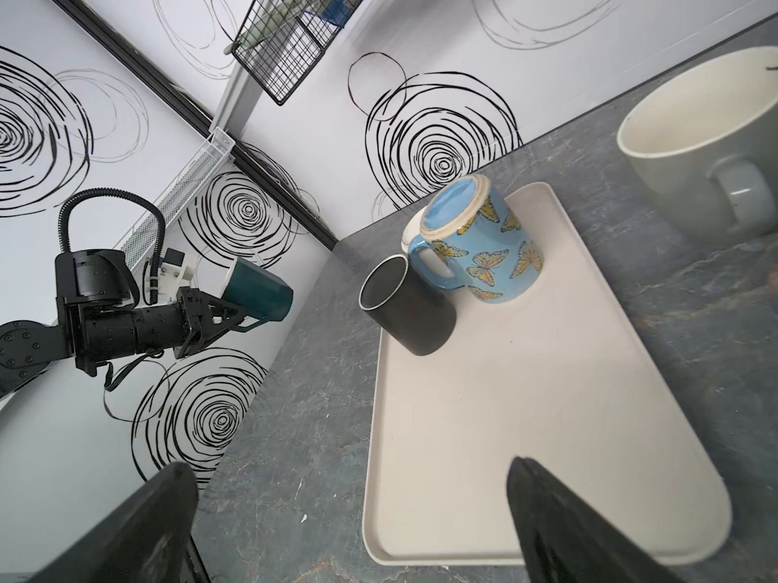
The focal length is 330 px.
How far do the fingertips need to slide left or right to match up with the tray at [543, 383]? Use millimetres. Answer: 169 millimetres to the right
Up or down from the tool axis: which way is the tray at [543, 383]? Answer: down
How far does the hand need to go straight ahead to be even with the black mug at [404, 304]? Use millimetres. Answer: 258 millimetres
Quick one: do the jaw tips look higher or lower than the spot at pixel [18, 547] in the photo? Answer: higher
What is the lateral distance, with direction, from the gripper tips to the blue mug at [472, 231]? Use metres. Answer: 0.122 metres to the right
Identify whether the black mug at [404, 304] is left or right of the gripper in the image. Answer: right
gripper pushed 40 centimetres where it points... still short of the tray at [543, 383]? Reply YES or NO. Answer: NO
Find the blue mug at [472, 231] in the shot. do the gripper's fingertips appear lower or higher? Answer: lower
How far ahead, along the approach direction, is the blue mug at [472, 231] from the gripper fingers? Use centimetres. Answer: 24.1 centimetres
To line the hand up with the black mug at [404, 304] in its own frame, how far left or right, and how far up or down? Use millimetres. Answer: 65 millimetres to the right; 92 millimetres down
